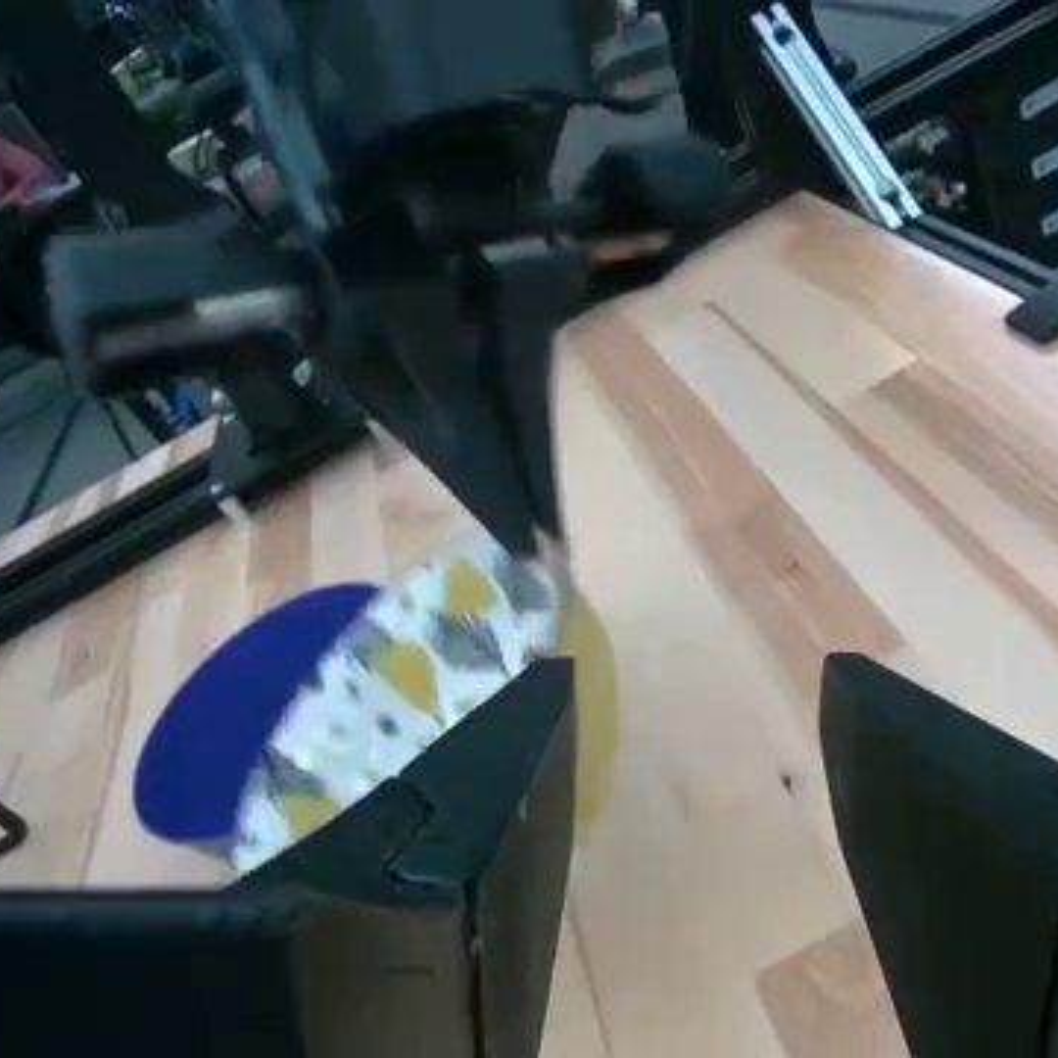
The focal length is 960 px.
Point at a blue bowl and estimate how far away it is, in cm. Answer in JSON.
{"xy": [233, 700], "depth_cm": 39.7}
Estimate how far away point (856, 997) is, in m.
0.235
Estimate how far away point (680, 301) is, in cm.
56.4
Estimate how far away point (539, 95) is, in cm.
20.7
